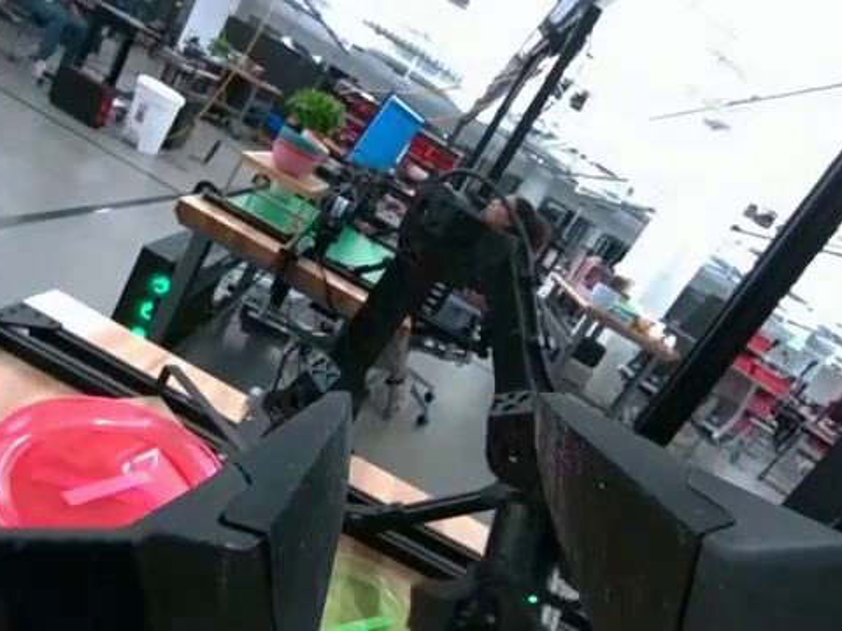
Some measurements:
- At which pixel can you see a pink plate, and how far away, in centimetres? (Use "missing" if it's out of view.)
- column 81, row 465, 38 centimetres
